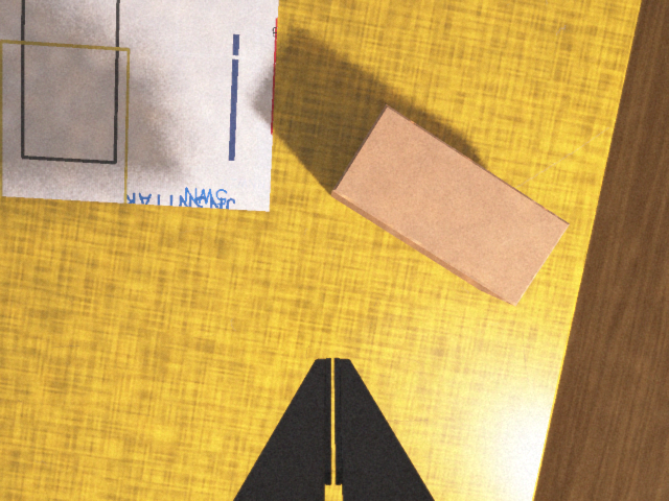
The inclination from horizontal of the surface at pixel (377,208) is 1°.
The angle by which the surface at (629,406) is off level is 90°.
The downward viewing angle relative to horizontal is 86°.
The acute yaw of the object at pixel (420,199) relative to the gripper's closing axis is 32°.
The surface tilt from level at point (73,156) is 0°.
